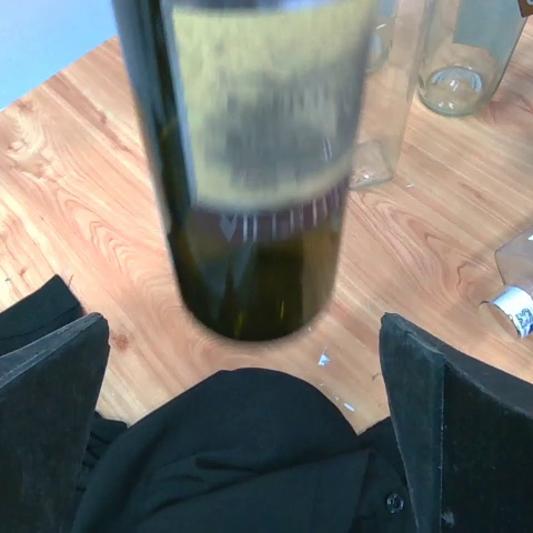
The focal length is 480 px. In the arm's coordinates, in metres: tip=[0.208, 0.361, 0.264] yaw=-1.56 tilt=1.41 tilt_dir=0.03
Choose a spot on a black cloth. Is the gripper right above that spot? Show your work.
Black cloth: pixel (248, 460)
Where the gripper would land: (284, 447)
Error right in the image ~ -0.024 m
Error up in the image ~ -0.008 m
Image right, in the arm's axes = (cos(yaw), sin(yaw)) = (cos(-1.56), sin(-1.56)) = (0.011, -1.000)
Image up, in the arm's axes = (-sin(yaw), cos(yaw)) = (1.000, 0.011)
Move = error right * image right + error up * image up = -0.024 * (0.011, -1.000) + (-0.008) * (1.000, 0.011) = (-0.008, 0.024) m
Goal = tip + move = (0.208, 0.361) + (-0.008, 0.024) = (0.200, 0.385) m
Distance to move = sqrt((-0.008)**2 + 0.024**2) = 0.025 m
Lined up (within 0.02 m)? 0.025 >= 0.02, so no
